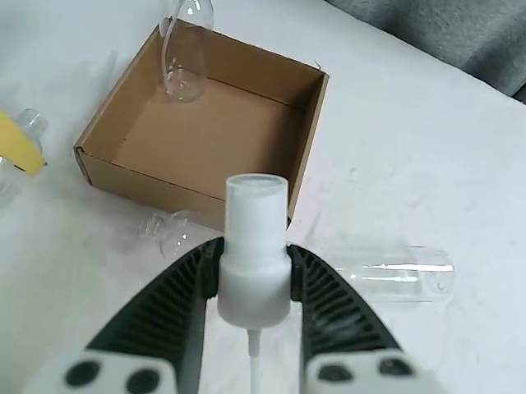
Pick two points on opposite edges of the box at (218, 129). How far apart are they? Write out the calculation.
True span ~ 15.3 cm
Edges: (109, 96), (307, 156)
Span in the image = sqrt((307 - 109)**2 + (156 - 96)**2) = 207 px
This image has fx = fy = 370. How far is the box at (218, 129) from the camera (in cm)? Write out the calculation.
Depth = focal length * true span / span in the image = 370 * 15.3 / 207 = 27.3 cm
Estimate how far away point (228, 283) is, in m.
0.120
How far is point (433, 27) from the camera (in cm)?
42.1
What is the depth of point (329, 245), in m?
0.302
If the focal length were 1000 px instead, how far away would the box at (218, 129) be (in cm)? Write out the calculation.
Depth = focal length * true span / span in the image = 1000 * 15.3 / 207 = 73.9 cm
